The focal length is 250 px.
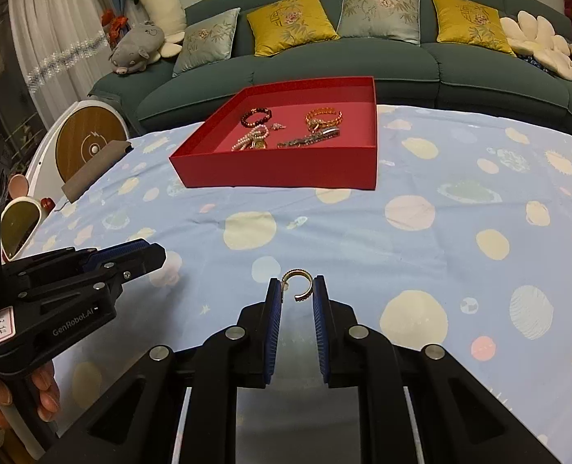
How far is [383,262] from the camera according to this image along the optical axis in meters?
0.182

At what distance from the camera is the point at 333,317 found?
8.9 cm

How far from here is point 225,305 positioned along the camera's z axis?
0.616ft

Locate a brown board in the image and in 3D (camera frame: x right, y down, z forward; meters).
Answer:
[90, 170], at (-0.476, -0.141, 0.461)

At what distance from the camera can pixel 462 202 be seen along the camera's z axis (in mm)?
198

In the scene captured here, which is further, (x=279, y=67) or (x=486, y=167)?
(x=279, y=67)

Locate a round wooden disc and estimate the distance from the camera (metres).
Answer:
[90,144], 0.887 metres

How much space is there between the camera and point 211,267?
21.6 cm

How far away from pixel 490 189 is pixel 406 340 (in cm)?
18.7

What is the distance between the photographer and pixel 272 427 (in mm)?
121

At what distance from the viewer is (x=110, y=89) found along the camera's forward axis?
962 mm

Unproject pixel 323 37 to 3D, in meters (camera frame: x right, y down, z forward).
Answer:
(0.170, -0.919, 0.923)

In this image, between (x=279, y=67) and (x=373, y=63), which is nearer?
(x=373, y=63)

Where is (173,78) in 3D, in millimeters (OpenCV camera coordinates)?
(-696, -917, 1203)

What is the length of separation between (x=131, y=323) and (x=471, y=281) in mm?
289

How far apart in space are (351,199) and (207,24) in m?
1.516

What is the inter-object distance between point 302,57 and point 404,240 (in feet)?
3.018

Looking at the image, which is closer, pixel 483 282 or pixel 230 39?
pixel 483 282

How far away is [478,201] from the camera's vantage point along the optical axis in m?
0.193
